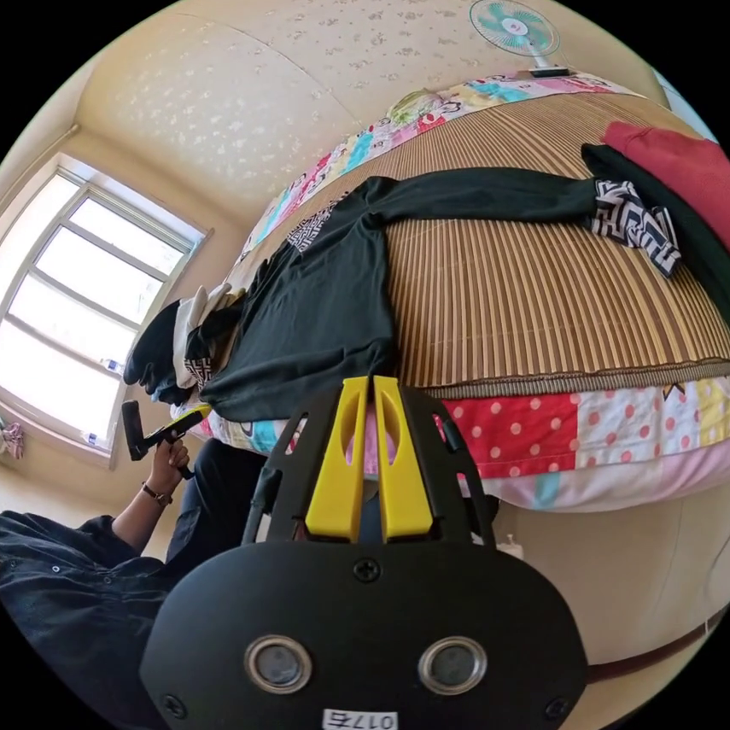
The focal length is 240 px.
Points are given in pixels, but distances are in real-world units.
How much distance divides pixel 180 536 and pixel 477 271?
0.785 meters

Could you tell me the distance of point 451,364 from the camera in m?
0.197

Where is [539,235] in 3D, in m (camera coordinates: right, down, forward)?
(0.187, -0.144, 0.196)

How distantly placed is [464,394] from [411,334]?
0.089 m

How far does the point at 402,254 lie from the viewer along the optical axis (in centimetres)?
31.8

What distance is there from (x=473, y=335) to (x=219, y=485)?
64.4cm

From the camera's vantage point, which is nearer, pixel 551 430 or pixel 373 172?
pixel 551 430

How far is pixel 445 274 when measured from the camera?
0.821 ft

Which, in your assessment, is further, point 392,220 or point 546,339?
point 392,220

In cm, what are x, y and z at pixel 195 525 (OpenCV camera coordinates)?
(-40.5, 37.0, 39.5)

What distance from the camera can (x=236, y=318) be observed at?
69.7cm

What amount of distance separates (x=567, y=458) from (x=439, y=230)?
30.6cm

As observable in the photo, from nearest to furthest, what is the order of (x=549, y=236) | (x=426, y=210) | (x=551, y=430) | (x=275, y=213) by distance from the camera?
(x=551, y=430) < (x=549, y=236) < (x=426, y=210) < (x=275, y=213)

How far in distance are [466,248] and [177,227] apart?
7.973ft

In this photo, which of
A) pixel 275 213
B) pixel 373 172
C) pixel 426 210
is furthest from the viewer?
pixel 275 213

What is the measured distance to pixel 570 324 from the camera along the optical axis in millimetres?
147

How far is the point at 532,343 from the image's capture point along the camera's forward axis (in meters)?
0.162

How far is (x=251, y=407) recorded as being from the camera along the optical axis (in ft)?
1.187

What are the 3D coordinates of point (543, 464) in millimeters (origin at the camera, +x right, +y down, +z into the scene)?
(131, 69, 135)

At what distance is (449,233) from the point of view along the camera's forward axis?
0.278 m

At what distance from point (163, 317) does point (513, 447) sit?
3.674 feet

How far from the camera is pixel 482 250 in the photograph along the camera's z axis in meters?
0.234

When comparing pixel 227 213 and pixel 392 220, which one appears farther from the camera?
pixel 227 213
